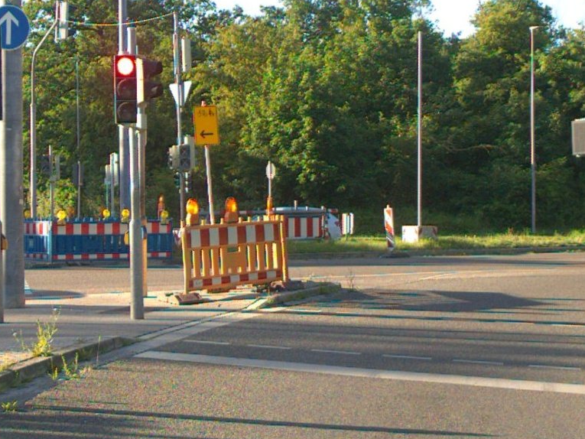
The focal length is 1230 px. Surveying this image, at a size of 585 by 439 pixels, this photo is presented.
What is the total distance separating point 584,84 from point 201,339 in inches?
2444

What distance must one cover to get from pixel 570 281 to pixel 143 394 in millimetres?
15648

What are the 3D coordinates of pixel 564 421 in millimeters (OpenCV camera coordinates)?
(1942, 1381, 9158)

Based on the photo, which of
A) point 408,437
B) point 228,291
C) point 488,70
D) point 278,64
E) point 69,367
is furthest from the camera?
point 488,70

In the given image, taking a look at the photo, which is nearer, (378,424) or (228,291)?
(378,424)

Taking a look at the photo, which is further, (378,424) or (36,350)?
(36,350)

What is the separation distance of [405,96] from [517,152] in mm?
7657

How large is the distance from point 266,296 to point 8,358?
7.49m

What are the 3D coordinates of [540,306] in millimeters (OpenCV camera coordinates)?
(3609, 1209, 18614)

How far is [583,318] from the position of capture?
17.0 m

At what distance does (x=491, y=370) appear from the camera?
38.4ft

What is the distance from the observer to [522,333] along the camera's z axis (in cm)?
1501

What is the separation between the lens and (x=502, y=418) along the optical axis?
9.27 metres

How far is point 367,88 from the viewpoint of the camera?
73.4 metres

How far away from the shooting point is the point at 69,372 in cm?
1047

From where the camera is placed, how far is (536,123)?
6920 centimetres

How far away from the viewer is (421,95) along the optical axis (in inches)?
2847

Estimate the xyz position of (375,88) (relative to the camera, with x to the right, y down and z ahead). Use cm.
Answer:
(487, -745, 7460)

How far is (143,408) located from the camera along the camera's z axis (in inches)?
350

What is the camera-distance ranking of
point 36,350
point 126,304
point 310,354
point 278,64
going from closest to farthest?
point 36,350
point 310,354
point 126,304
point 278,64

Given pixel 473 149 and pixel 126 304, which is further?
pixel 473 149

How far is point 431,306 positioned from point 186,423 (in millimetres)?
10036

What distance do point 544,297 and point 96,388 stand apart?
11.9 metres
